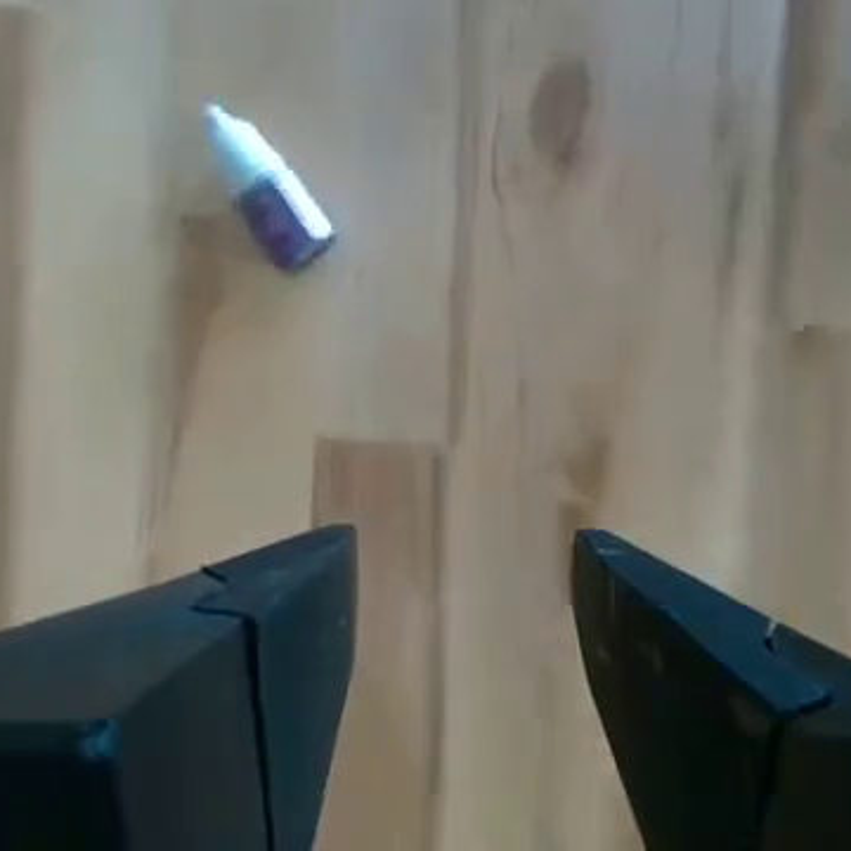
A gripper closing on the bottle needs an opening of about 19 mm.
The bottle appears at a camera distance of 224 mm.
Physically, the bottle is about 52 mm in length.
